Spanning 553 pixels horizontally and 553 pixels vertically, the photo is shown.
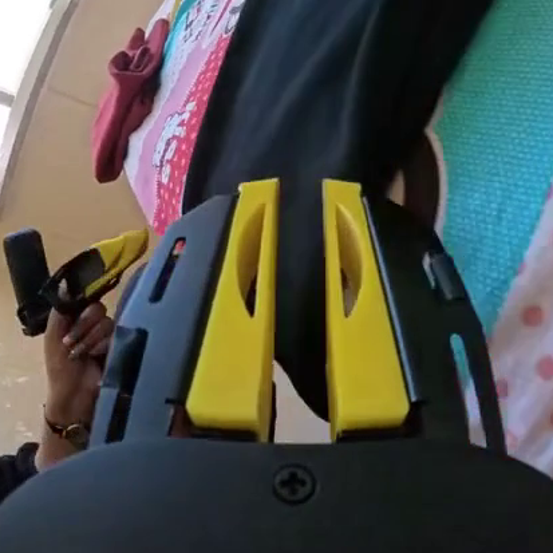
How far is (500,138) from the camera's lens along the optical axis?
13.1cm

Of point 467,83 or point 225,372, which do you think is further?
point 467,83

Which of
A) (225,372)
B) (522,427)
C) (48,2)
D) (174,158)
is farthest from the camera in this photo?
(48,2)

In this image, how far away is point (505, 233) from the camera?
12.7 cm

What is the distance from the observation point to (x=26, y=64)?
1.177m

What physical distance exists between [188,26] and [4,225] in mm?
1184

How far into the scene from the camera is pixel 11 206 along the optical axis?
4.056 ft

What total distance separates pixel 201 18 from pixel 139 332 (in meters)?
0.633

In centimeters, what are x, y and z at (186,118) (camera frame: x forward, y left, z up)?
(40.5, 10.8, 18.2)

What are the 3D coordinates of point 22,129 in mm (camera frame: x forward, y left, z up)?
(1133, 959, 498)

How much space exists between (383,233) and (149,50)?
29.56 inches

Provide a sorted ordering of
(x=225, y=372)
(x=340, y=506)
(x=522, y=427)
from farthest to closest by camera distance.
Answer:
(x=522, y=427) → (x=225, y=372) → (x=340, y=506)

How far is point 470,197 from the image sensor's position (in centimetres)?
13.9

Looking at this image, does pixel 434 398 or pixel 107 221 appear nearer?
pixel 434 398

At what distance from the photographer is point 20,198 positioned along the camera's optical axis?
124.2 cm

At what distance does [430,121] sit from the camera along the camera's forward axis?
0.155 metres

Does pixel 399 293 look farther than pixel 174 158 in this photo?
No

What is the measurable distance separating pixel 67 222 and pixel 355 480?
1590mm

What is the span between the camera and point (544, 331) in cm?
11.5

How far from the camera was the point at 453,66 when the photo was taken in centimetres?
14.5

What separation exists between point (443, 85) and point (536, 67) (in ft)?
0.147

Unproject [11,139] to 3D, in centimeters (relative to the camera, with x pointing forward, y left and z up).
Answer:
(114.8, 101.6, 46.4)

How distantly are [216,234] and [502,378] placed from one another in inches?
4.55
